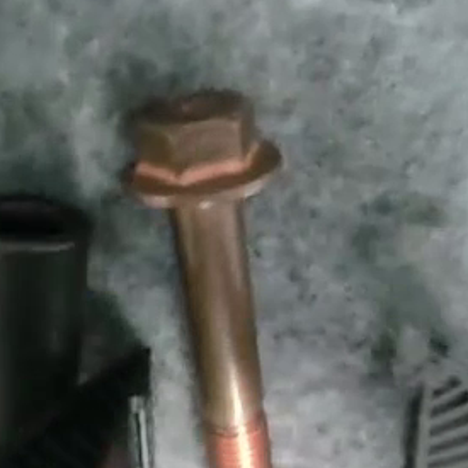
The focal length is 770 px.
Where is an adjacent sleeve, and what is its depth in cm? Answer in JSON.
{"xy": [16, 315], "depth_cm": 9.9}
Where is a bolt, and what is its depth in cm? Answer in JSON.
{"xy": [213, 349], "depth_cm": 11.0}
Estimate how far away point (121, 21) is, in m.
0.097
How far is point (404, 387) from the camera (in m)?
0.118
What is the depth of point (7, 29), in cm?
9.7
